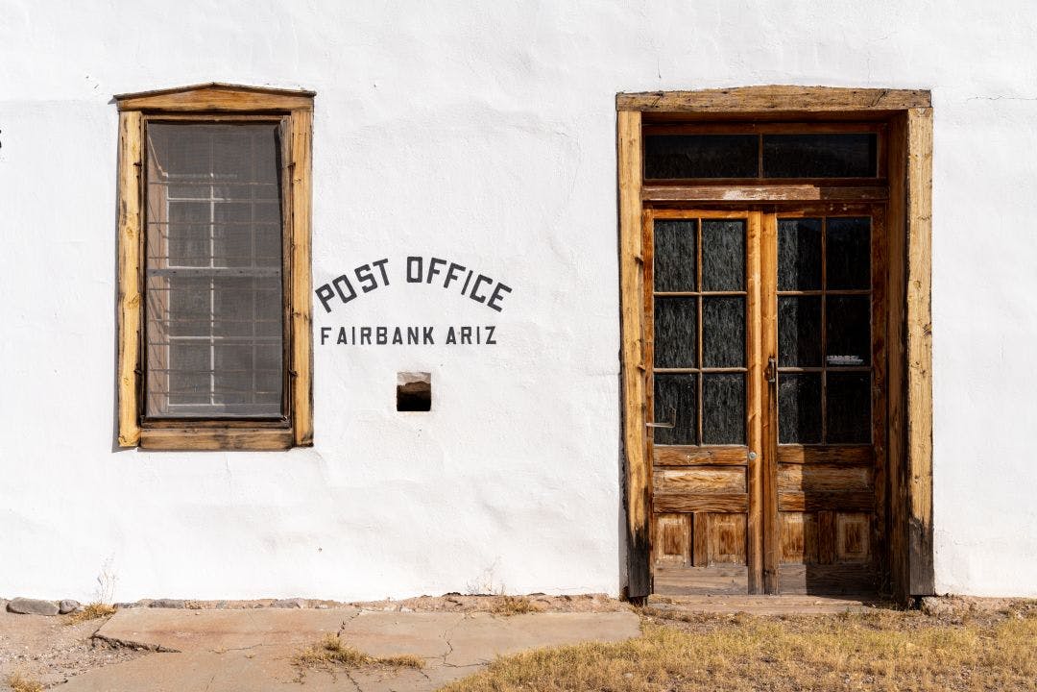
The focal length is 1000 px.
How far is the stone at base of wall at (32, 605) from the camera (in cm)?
523.0
